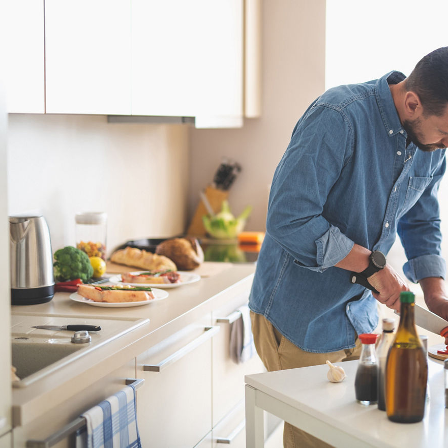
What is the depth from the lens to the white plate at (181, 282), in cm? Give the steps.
Edges: (109, 282), (200, 277)
Physical size parallel to the image plane ≈ 33.5 cm
Apparent size = sqrt((200 - 109)^2 + (282 - 277)^2) = 91 px
Focal length ≈ 660 px
Depth = focal length * physical size / apparent size = 660 * 33.5 / 91 = 243.0 cm
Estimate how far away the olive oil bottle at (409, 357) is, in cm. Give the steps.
Edges: (406, 291), (406, 422)
Physical size parallel to the image plane ≈ 23.6 cm
Apparent size = 422 - 291 = 131 px
Depth = focal length * physical size / apparent size = 660 * 23.6 / 131 = 118.9 cm
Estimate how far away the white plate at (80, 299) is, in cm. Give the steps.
Edges: (69, 298), (168, 293)
Physical size parallel to the image plane ≈ 30.1 cm
Apparent size = sqrt((168 - 69)^2 + (298 - 293)^2) = 99 px
Depth = focal length * physical size / apparent size = 660 * 30.1 / 99 = 200.7 cm
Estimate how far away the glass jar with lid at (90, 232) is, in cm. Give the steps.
Edges: (90, 211), (91, 257)
Physical size parallel to the image plane ≈ 17.1 cm
Apparent size = sqrt((91 - 90)^2 + (257 - 211)^2) = 46 px
Depth = focal length * physical size / apparent size = 660 * 17.1 / 46 = 245.3 cm
